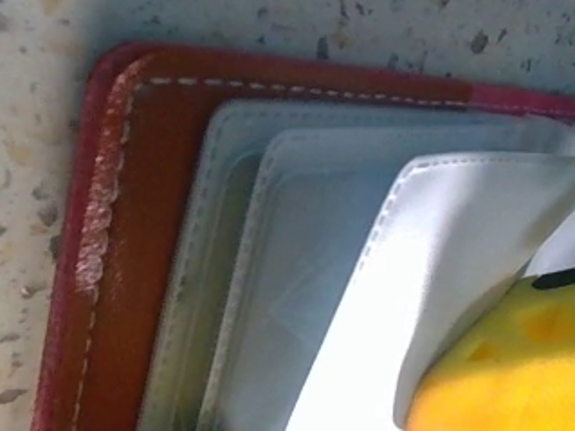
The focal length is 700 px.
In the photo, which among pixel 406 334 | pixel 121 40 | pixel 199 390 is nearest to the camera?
pixel 121 40

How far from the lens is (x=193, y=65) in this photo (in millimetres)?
72

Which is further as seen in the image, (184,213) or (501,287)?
(501,287)

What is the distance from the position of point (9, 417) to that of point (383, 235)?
0.051 meters

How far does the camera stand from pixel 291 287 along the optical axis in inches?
3.56

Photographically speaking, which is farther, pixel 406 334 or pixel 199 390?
pixel 406 334

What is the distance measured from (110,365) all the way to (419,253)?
0.048 meters

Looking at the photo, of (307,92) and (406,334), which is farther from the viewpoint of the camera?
(406,334)

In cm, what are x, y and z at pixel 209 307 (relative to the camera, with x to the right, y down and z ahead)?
(-0.9, 1.1, 8.4)

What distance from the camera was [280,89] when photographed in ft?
0.262

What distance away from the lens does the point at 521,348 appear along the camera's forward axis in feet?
0.401

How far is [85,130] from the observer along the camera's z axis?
6.9 cm

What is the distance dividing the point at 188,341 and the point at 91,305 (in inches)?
0.55

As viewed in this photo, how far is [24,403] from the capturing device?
3.21 inches

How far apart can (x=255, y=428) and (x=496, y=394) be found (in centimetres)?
4.7

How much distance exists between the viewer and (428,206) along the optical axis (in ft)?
0.326

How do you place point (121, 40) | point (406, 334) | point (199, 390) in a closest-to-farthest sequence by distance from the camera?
point (121, 40)
point (199, 390)
point (406, 334)

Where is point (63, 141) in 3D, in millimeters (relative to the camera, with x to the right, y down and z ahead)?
(-22, -7, 70)

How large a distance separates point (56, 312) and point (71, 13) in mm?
31

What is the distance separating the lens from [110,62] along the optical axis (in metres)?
0.068

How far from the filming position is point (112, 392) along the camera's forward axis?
8.2 centimetres

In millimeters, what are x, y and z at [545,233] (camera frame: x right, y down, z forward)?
(47, 3, 126)
